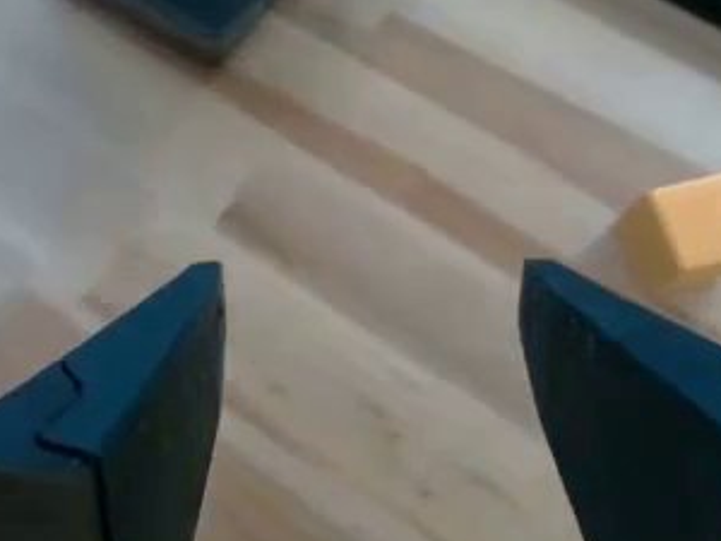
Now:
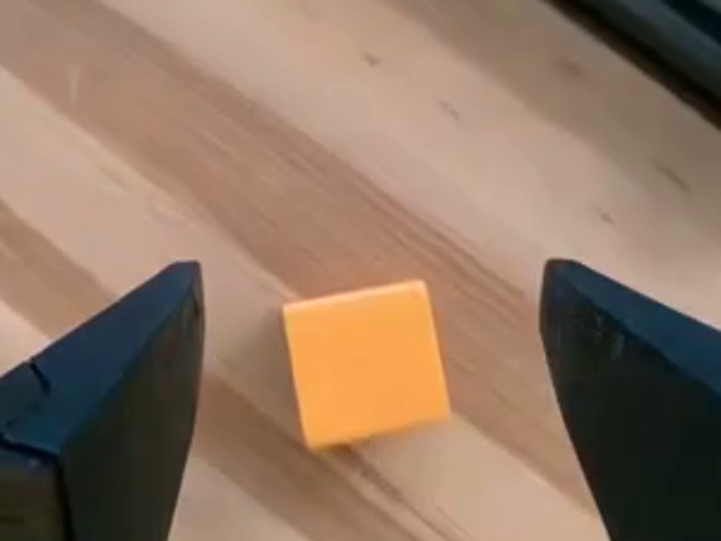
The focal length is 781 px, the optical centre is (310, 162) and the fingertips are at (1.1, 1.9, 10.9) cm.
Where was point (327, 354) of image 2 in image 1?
[684, 213]
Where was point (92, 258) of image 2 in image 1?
[491, 201]
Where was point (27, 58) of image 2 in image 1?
[421, 83]
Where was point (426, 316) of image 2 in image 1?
out of view
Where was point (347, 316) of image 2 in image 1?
[692, 193]
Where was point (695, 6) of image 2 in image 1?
out of view
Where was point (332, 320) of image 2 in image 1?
[684, 196]
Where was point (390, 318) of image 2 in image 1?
[716, 192]
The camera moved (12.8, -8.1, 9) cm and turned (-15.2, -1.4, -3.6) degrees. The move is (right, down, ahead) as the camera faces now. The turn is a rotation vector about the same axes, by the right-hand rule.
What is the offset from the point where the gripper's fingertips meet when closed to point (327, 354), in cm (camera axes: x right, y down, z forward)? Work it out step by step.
Same point in image 1: (684, 213)
Lens distortion: small
With the camera's turn undone = (684, 213) rotated by (15.2, 1.4, 3.6) degrees = (716, 28)
Shift in x = 716 - 327 = 389 px
Pixels from centre = 716 - 310 = 406 px
Depth = (focal length * move right - pixels from centre * move ahead) / shift = (781 * 12.8 - 406 * 9) / 389 = (9996.8 - 3654) / 389 = 6342.8 / 389 = 16.3 cm
Right of the camera = (x - centre x) * depth / focal length = (327 - 310) * 16.3 / 781 = 0.4 cm
Down from the camera = (y - centre y) * depth / focal length = (354 - 162) * 16.3 / 781 = 4.0 cm
From the fingertips = (right, down, depth) - fingertips = (0.4, 4.0, 16.3) - (1.1, 1.9, 10.9) = (-0.7, 2.1, 5.4) cm
Is that point where the fingertips would close? no
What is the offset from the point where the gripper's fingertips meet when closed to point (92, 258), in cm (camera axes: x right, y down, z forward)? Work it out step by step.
Same point in image 1: (491, 201)
Lens distortion: small
With the camera's turn undone = (491, 201) rotated by (15.2, 1.4, 3.6) degrees = (519, 3)
Shift in x = 519 - 92 = 427 px
Pixels from centre = 519 - 310 = 209 px
Depth = (focal length * move right - pixels from centre * move ahead) / shift = (781 * 12.8 - 209 * 9) / 427 = (9996.8 - 1881) / 427 = 8115.8 / 427 = 19.0 cm
Right of the camera = (x - centre x) * depth / focal length = (92 - 310) * 19.0 / 781 = -5.3 cm
Down from the camera = (y - centre y) * depth / focal length = (258 - 162) * 19.0 / 781 = 2.3 cm
From the fingertips = (right, down, depth) - fingertips = (-5.3, 2.3, 19.0) - (1.1, 1.9, 10.9) = (-6.4, 0.4, 8.1) cm
Is that point where the fingertips would close? no
